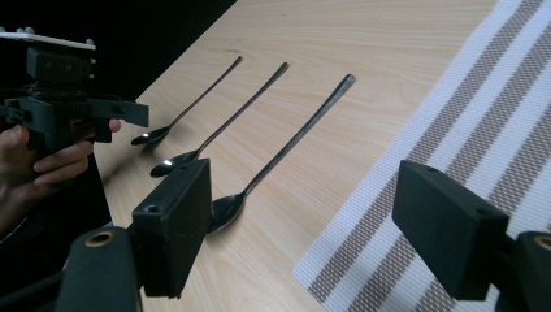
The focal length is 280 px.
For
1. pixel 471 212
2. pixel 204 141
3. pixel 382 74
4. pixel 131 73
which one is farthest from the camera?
pixel 131 73

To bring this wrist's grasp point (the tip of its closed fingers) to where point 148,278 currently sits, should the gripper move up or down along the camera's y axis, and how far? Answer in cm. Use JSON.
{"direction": "down", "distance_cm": 2.3}

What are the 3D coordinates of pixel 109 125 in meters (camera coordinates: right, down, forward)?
(-0.189, -0.035, 0.322)

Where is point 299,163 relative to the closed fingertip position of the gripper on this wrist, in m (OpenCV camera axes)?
(0.009, -0.001, 0.099)

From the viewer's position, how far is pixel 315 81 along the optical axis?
10.41 inches

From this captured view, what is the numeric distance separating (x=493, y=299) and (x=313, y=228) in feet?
0.31

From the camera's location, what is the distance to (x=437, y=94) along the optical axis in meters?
0.18

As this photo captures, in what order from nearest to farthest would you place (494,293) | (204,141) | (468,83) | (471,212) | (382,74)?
1. (471,212)
2. (494,293)
3. (468,83)
4. (382,74)
5. (204,141)

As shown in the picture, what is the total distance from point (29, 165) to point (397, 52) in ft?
1.25

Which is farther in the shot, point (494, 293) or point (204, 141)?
point (204, 141)

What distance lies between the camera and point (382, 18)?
0.27 metres

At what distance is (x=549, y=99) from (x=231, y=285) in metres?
0.20

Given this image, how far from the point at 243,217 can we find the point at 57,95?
24.5 centimetres

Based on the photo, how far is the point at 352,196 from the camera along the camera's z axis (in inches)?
6.74

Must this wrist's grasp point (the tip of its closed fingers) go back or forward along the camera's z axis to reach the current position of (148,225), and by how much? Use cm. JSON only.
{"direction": "back", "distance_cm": 4.8}

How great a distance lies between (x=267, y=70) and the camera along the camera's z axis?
327 millimetres

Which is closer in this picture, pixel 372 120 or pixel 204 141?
pixel 372 120

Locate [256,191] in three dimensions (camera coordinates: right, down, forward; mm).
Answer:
(-14, 28, 217)

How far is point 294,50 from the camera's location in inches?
12.73

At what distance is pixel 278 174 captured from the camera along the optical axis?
0.21m

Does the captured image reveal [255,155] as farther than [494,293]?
Yes

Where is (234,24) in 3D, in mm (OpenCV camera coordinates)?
(-72, -233, 498)

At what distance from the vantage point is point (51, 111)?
0.739ft

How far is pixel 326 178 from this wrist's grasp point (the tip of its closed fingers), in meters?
0.08

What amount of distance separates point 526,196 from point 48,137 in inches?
15.87

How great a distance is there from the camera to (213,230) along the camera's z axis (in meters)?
0.20

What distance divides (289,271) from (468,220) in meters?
0.12
